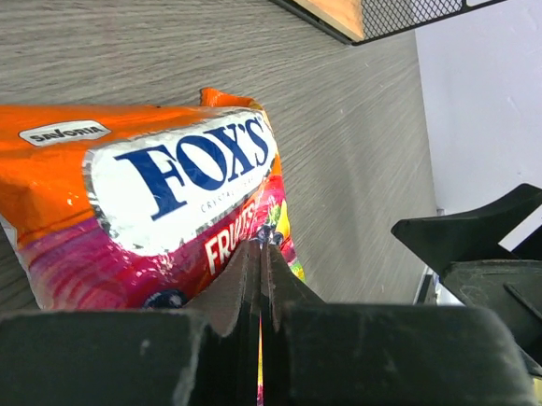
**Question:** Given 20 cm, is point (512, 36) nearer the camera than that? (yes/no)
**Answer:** no

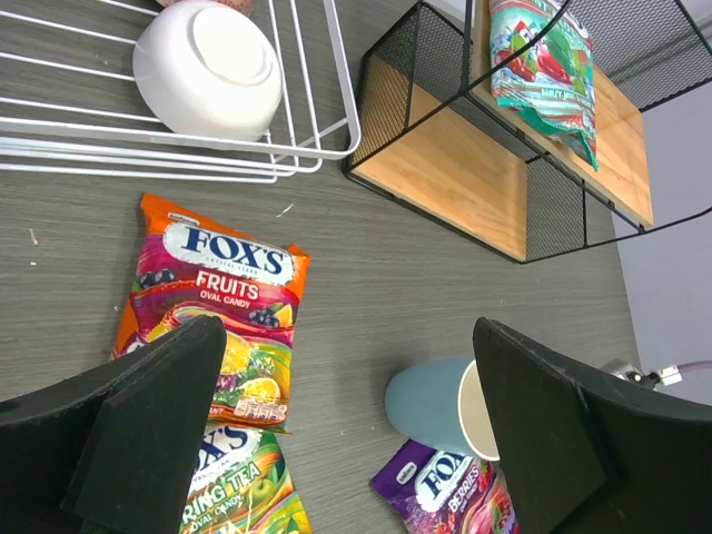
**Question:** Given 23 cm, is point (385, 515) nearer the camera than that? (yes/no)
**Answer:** no

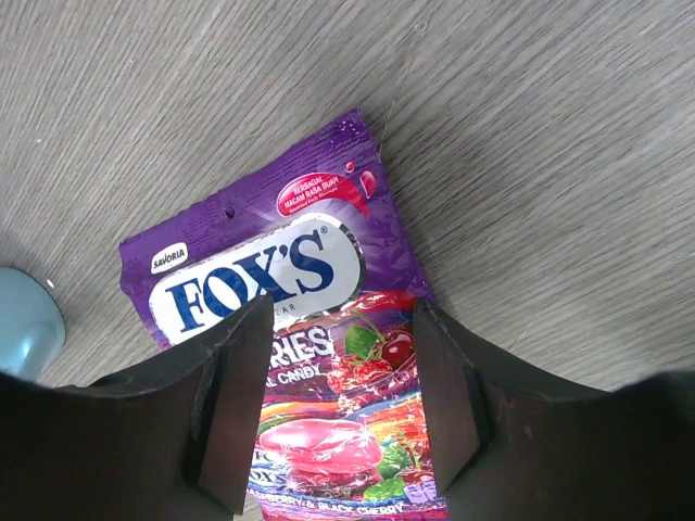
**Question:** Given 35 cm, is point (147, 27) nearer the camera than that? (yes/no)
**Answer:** yes

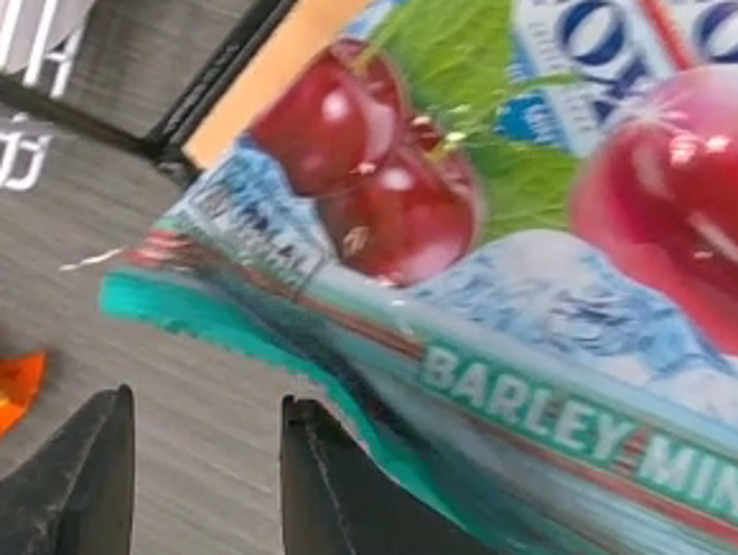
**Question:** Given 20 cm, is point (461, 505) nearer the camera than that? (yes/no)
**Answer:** yes

